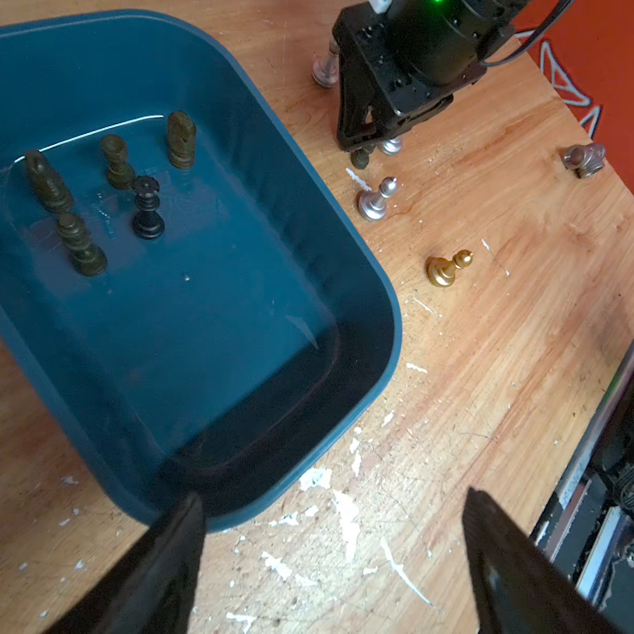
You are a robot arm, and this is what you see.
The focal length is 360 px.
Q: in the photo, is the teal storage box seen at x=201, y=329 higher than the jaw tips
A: yes
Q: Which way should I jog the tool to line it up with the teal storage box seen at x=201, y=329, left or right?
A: left
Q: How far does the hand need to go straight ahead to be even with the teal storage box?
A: 13cm
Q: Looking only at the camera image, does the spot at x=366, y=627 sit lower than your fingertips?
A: yes
